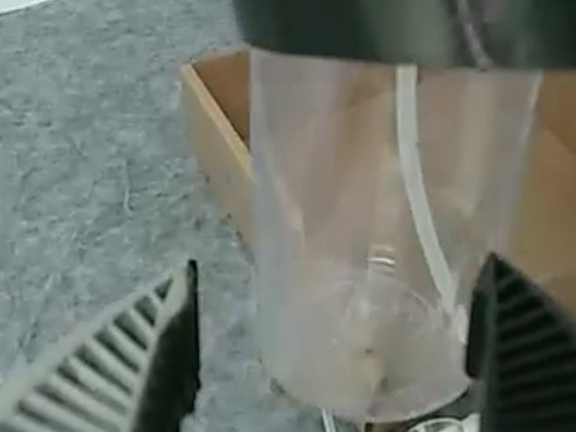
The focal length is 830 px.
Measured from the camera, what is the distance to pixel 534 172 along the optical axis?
0.318 meters

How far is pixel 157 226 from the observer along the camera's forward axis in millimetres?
311

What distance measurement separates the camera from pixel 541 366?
0.099m

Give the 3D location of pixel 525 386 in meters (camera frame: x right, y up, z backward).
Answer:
(0.027, -0.019, -0.096)

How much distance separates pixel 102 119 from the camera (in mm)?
351

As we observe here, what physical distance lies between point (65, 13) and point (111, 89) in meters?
0.073

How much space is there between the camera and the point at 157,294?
4.59 inches

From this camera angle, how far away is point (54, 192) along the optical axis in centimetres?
32.5

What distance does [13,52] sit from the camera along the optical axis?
1.271ft

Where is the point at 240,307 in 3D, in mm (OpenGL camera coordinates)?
(-16, -31, -287)

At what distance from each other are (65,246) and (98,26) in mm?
137

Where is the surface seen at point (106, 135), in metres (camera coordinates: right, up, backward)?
(-0.075, 0.033, -0.344)

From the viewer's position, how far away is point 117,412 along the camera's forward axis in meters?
0.094

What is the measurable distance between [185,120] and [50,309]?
0.084 m

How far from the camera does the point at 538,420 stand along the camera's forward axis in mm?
91

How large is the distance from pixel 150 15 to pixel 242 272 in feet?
0.544
